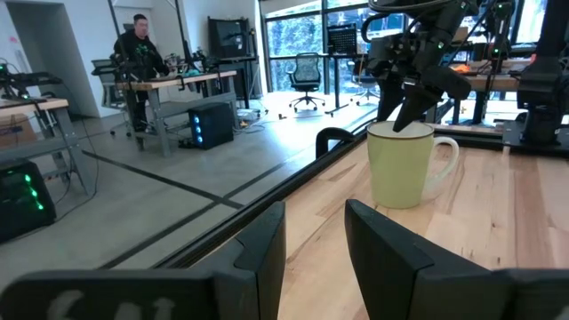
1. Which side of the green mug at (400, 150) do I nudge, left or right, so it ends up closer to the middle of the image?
right
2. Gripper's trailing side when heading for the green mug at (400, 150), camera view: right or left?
left
